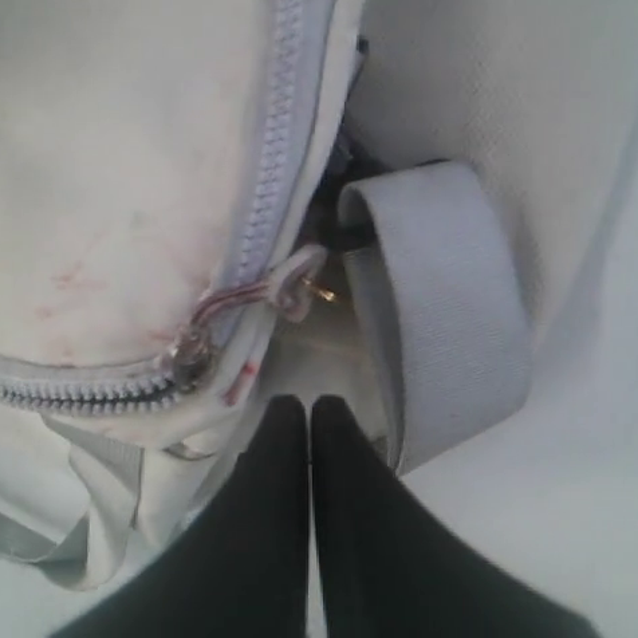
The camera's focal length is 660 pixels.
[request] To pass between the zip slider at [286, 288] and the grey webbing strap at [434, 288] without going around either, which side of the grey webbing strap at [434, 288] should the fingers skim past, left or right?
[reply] left
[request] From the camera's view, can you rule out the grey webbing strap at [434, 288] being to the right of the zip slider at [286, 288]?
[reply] no
